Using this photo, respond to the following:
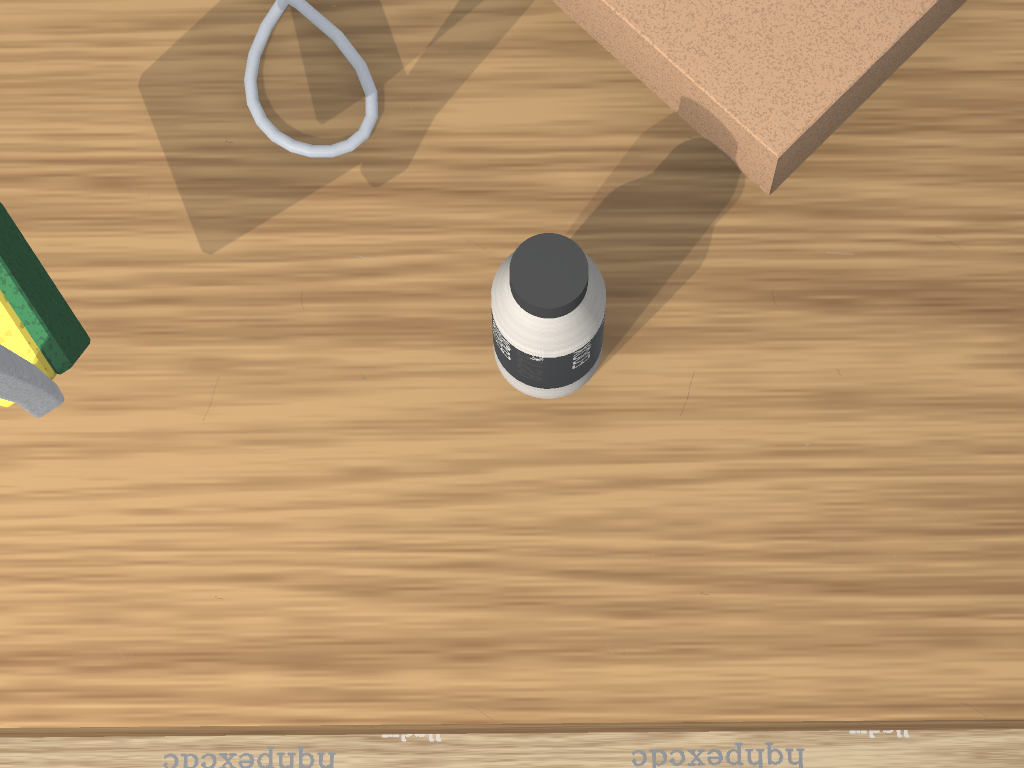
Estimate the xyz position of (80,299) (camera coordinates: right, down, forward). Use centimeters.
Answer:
(-17.9, -3.5, 113.6)

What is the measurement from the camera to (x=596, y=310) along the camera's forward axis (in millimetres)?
1055

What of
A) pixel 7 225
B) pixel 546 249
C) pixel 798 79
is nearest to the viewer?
pixel 7 225

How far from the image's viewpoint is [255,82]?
1157 mm

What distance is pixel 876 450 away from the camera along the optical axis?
111.6 centimetres

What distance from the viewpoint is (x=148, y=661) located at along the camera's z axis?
3.592ft

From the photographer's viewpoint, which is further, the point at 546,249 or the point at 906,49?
the point at 906,49

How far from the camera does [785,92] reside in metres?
1.109

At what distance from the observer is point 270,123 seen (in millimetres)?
1152

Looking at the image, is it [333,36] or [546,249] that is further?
[333,36]

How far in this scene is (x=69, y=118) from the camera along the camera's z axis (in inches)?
45.59

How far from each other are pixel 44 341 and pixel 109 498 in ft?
0.742

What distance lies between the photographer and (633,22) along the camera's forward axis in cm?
111.8

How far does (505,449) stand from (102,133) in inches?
8.63

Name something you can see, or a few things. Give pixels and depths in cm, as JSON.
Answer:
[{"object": "bottle", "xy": [548, 316], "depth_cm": 103.8}]

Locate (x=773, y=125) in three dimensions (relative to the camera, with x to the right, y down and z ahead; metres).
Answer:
(0.106, -0.104, 1.105)

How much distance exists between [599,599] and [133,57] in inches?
12.05

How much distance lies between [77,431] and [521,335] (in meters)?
0.197
